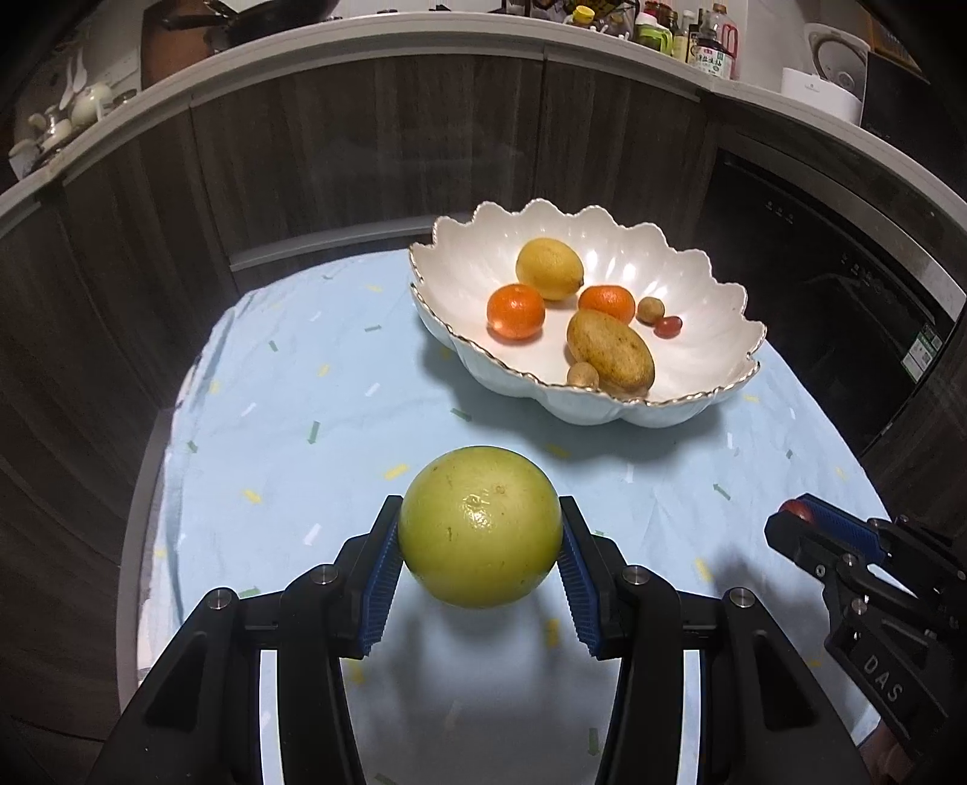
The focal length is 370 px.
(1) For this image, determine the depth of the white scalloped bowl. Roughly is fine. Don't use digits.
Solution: Twenty-six centimetres.
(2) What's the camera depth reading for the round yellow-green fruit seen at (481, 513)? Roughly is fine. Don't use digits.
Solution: Eight centimetres.
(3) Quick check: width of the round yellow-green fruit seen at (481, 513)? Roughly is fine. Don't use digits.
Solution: Four centimetres.
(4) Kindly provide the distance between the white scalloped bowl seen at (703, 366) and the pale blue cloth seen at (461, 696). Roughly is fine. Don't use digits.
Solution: Twenty-eight centimetres.
